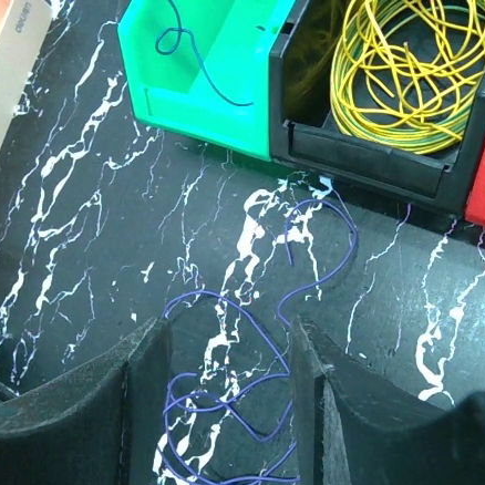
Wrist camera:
To get the black bin located at 429,179 out of the picture by the longest sideways route, do I slide it right or left?
left
Sliding the camera sideways to get the black bin located at 429,179 out of the shot quickest, which way should it move, left or right?
left
